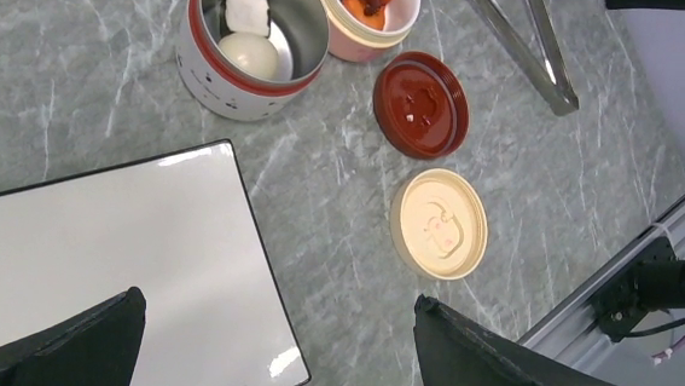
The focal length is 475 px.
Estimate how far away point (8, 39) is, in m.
0.355
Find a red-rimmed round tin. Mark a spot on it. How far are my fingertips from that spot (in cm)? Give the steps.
Where the fingertips would meet: pixel (278, 305), depth: about 14.9 cm
Red-rimmed round tin: pixel (196, 64), depth: about 36.5 cm
Ahead = object depth - fingertip depth = 36.5 - 14.9 = 21.6 cm
Right of the fingertips: about -7.2 cm
Down from the fingertips: about -16.0 cm
Total distance = sqrt(ahead^2 + right^2 + down^2) = sqrt(21.6^2 + (-7.2)^2 + (-16.0)^2) = 27.8 cm
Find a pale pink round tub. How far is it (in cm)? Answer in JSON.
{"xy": [347, 44], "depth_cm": 45.1}
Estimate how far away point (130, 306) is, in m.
0.137
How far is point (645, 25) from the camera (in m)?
0.740
